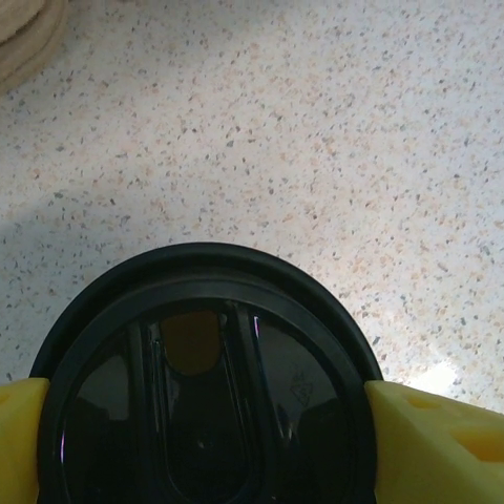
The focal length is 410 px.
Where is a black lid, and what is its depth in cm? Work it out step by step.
Pixel: (208, 370)
Endpoints: (32, 373), (379, 373)
Apparent size = 379 - 32 = 347 px
Actual size ~ 8.2 cm
Distance = focal length * actual size / apparent size = 410 * 8.2 / 347 = 9.7 cm
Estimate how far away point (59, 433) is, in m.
0.08
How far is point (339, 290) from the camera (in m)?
0.21
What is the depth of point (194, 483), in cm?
8.4
